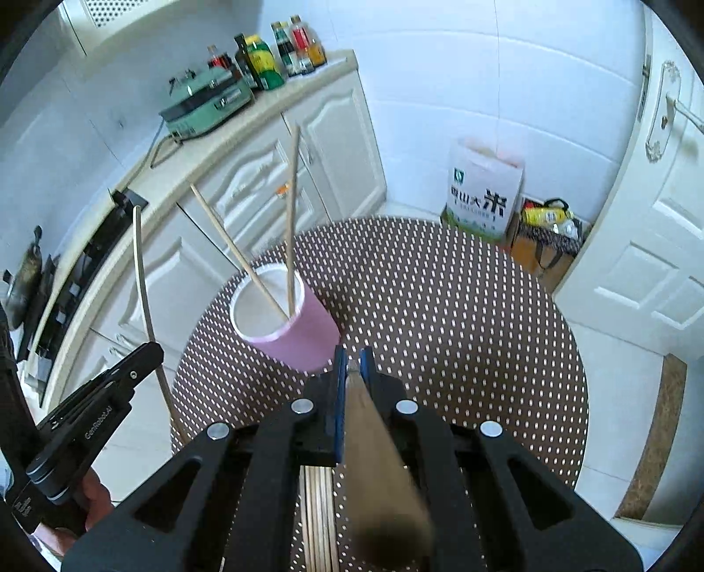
Prompt: I need to know which of pixel (256, 333) and pixel (509, 85) is farther from the camera.
Response: Pixel (509, 85) is deeper.

Prompt: Quick one: depth of pixel (323, 476), in inches?
Response: About 9.2 in.

Prompt: Along the viewing direction, how far away is pixel (420, 397), in inches?
Response: Its depth is about 10.2 in.

Prompt: Could you tell me how far apart pixel (509, 85) and pixel (272, 324) really are, in inches?
Response: Best guess: 35.0 in.

Prompt: Estimate the true distance between pixel (420, 397) and pixel (256, 333). Give it in inches.
Response: Around 7.1 in.

